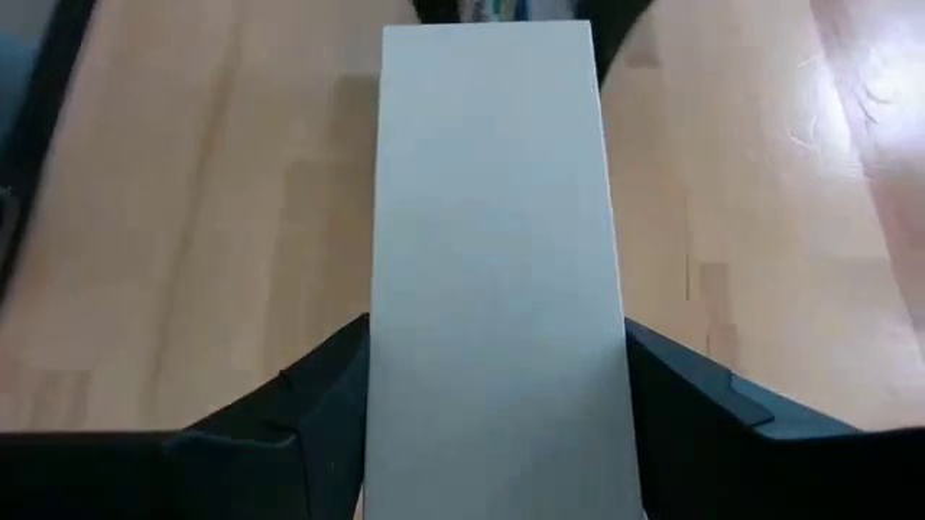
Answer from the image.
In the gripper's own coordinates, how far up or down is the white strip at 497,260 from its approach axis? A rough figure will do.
The white strip at 497,260 is 24 mm up.
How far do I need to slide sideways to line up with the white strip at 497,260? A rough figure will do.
My estimate is 3 mm to the left.
